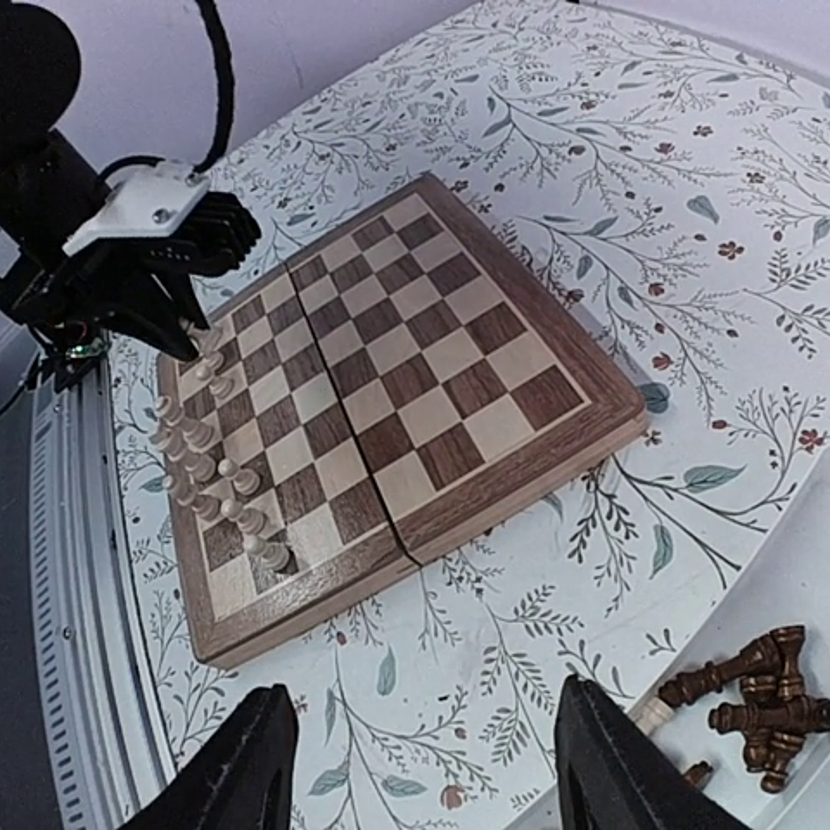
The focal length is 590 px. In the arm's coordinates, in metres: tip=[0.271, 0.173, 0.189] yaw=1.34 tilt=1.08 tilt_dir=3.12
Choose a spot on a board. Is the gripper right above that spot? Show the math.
Board: at (421, 393)
Where the gripper would land: (572, 736)
Error right in the picture ≈ -0.059 m
Error up in the picture ≈ 0.193 m
Picture right, in the arm's axes = (cos(yaw), sin(yaw)) = (cos(1.34), sin(1.34)) = (0.229, 0.973)
Picture up, in the arm's axes = (-sin(yaw), cos(yaw)) = (-0.973, 0.229)
Move = error right × picture right + error up × picture up = -0.059 × (0.229, 0.973) + 0.193 × (-0.973, 0.229) = (-0.201, -0.013) m
New position = tip + move = (0.271, 0.173) + (-0.201, -0.013) = (0.070, 0.160) m
Length of the move = √((-0.201)² + (-0.013)²) = 0.201 m
Lined up (within 0.02 m)? 0.201 ≥ 0.02, so no
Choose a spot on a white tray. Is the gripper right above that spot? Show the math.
White tray: at (829, 595)
Where the gripper would land: (572, 736)
Error right in the picture ≈ 0.129 m
Error up in the picture ≈ 0.040 m
Picture right, in the arm's axes = (cos(yaw), sin(yaw)) = (cos(1.34), sin(1.34)) = (0.229, 0.973)
Picture up, in the arm's axes = (-sin(yaw), cos(yaw)) = (-0.973, 0.229)
Move = error right × picture right + error up × picture up = 0.129 × (0.229, 0.973) + 0.040 × (-0.973, 0.229) = (-0.009, 0.135) m
New position = tip + move = (0.271, 0.173) + (-0.009, 0.135) = (0.262, 0.308) m
Length of the move = √((-0.009)² + 0.135²) = 0.135 m
Lined up (within 0.02 m)? 0.135 ≥ 0.02, so no
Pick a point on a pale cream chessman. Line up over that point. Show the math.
Pale cream chessman: at (248, 519)
Where the gripper would land: (572, 736)
Error right in the picture ≈ -0.166 m
Error up in the picture ≈ 0.128 m
Picture right, in the arm's axes = (cos(yaw), sin(yaw)) = (cos(1.34), sin(1.34)) = (0.229, 0.973)
Picture up, in the arm's axes = (-sin(yaw), cos(yaw)) = (-0.973, 0.229)
Move = error right × picture right + error up × picture up = -0.166 × (0.229, 0.973) + 0.128 × (-0.973, 0.229) = (-0.163, -0.132) m
New position = tip + move = (0.271, 0.173) + (-0.163, -0.132) = (0.108, 0.041) m
Length of the move = √((-0.163)² + (-0.132)²) = 0.210 m
Lined up before the move (within 0.02 m)? 0.210 ≥ 0.02, so no
